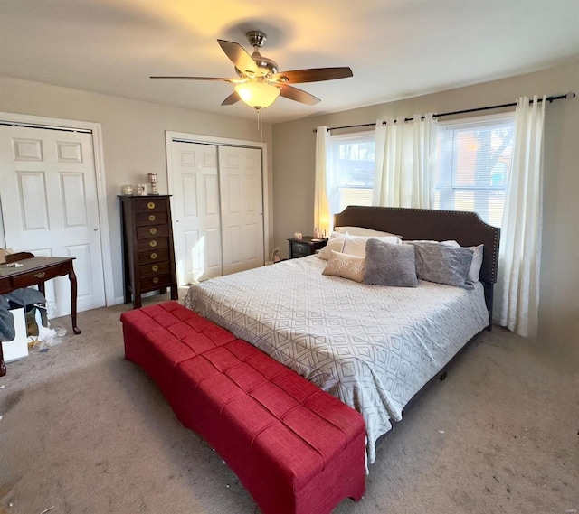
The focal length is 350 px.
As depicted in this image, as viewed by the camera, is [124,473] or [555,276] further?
[555,276]

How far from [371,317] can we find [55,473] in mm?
1886

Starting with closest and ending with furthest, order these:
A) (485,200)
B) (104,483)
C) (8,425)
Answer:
(104,483)
(8,425)
(485,200)

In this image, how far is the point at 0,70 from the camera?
296cm

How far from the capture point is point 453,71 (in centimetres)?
302

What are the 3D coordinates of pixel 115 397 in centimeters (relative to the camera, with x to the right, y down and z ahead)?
(-118, 95, 237)

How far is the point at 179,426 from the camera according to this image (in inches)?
82.2

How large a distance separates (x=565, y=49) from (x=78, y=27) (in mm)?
3327

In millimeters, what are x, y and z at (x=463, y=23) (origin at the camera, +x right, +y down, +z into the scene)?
(1065, -1432, 2145)

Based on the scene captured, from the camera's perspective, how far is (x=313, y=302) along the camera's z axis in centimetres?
252

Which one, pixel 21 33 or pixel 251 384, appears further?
pixel 21 33

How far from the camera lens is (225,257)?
520 centimetres

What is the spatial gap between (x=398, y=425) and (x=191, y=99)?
3.77 metres

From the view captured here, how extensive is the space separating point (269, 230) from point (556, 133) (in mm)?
3783

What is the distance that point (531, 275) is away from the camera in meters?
3.10

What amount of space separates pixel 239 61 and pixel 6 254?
276 centimetres

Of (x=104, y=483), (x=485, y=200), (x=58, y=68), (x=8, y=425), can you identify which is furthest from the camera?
(x=485, y=200)

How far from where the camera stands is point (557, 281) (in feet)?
10.1

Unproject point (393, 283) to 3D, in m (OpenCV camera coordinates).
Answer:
(0.86, 0.22, 2.88)

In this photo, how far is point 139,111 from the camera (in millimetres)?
4027

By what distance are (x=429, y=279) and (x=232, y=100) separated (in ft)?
7.13

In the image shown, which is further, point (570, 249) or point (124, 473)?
point (570, 249)

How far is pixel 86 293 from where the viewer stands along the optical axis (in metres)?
3.94
